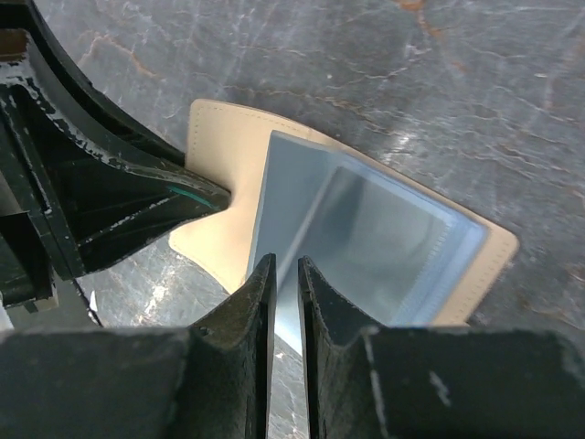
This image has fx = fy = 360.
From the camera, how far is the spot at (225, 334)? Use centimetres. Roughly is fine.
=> approximately 7 cm
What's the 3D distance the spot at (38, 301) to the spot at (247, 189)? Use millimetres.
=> approximately 104 mm
